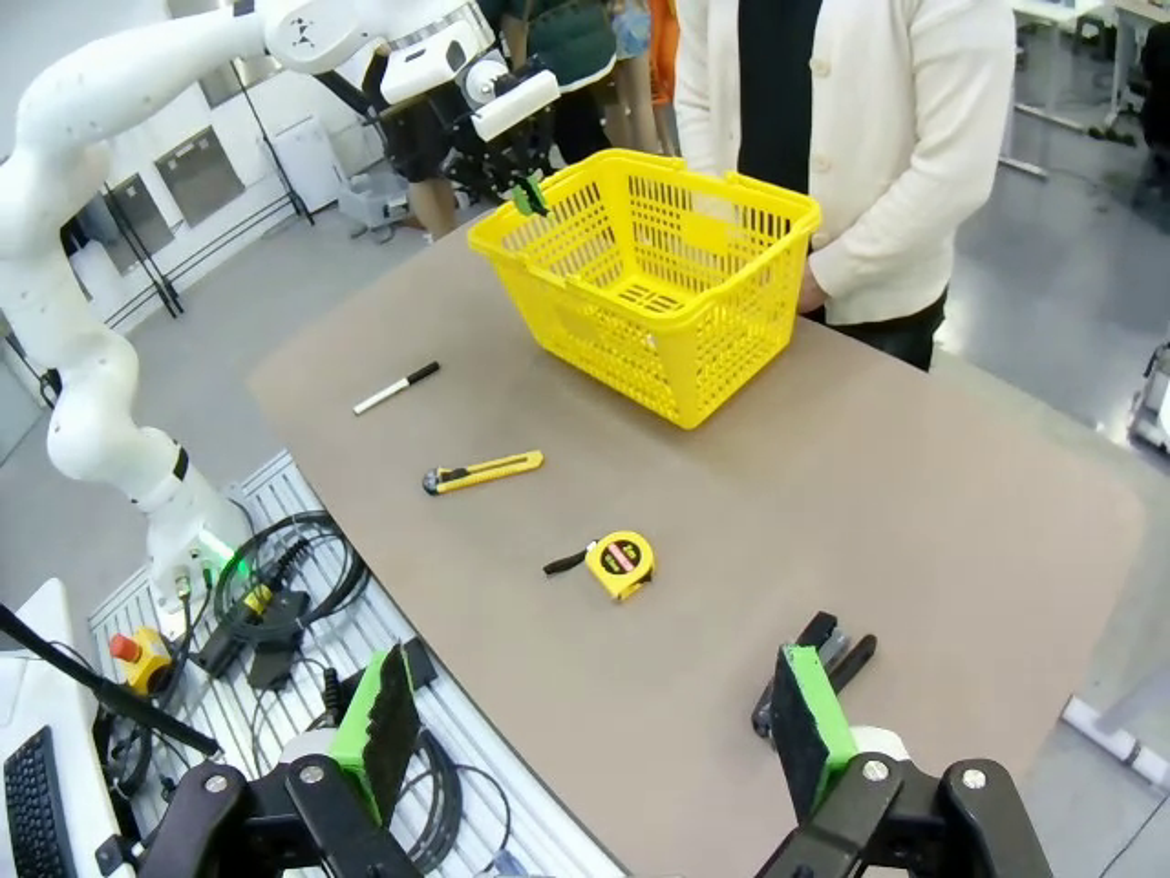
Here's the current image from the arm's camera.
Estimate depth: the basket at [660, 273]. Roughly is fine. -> Maybe 35in.
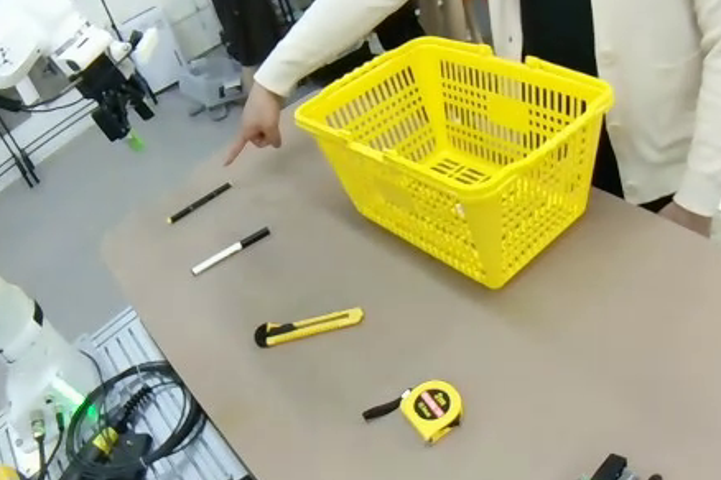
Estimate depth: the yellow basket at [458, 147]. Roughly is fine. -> Maybe 36in.
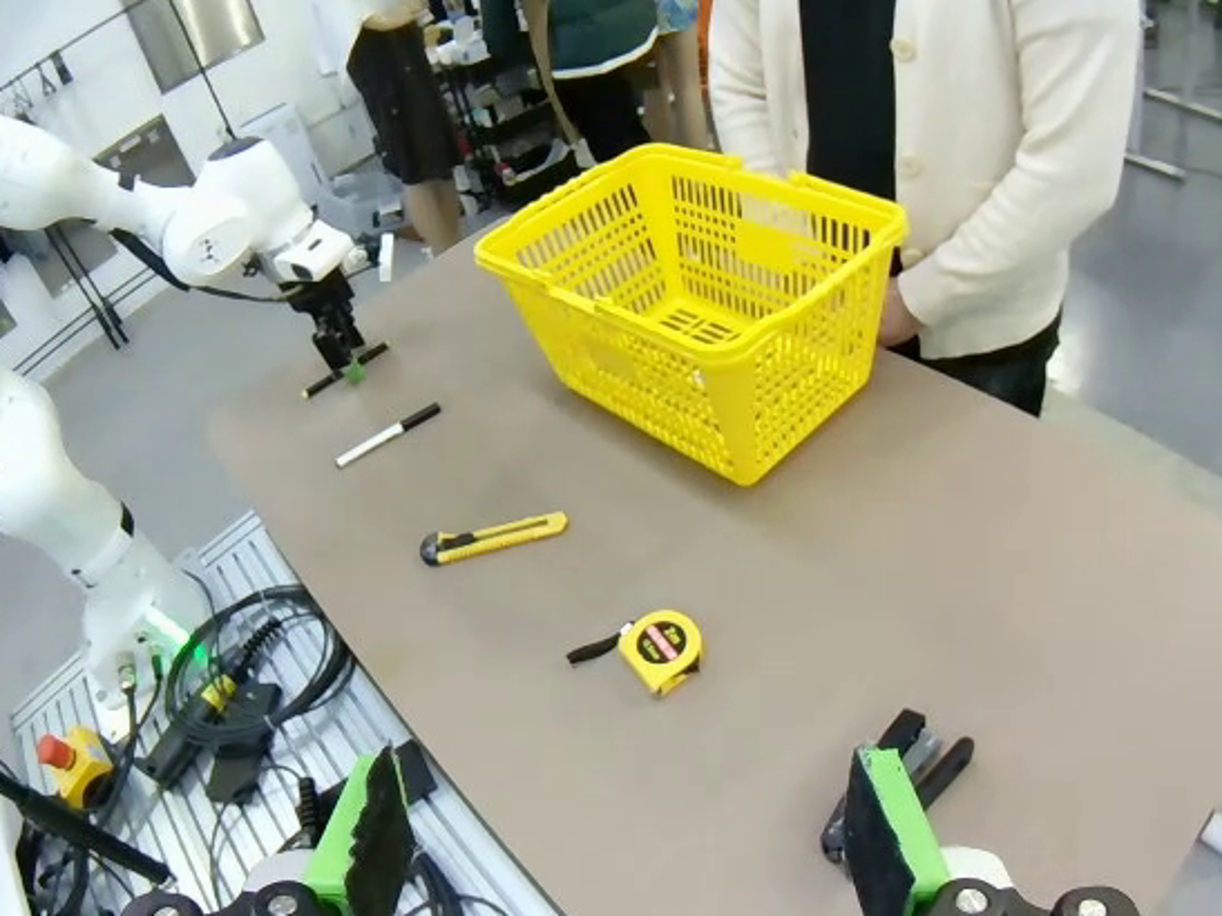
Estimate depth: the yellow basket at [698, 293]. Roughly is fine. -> Maybe 36in.
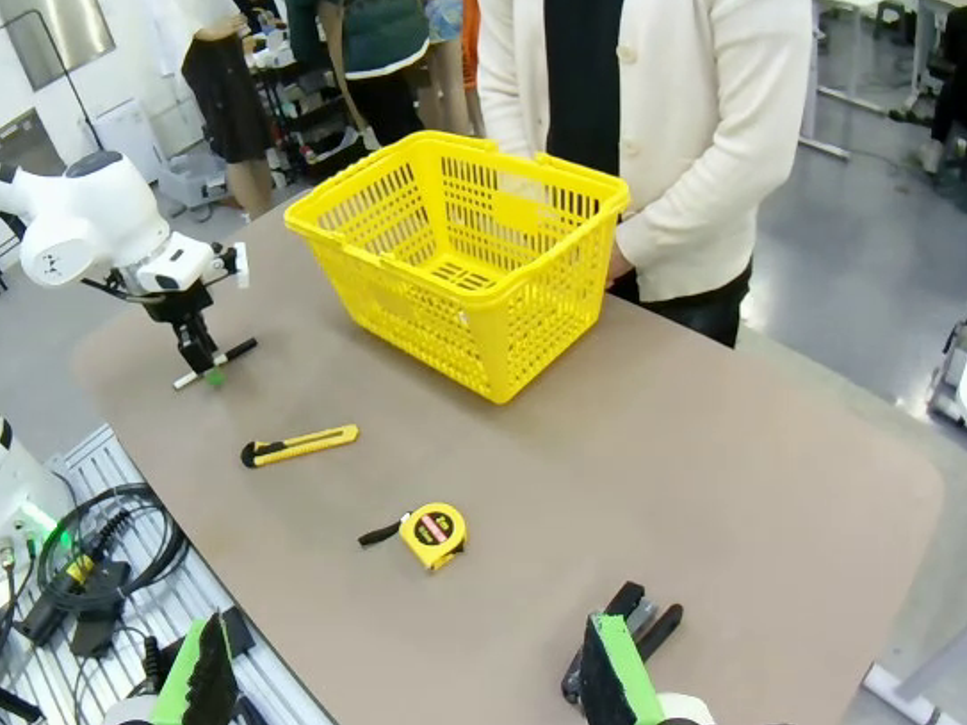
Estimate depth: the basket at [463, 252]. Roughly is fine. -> Maybe 36in.
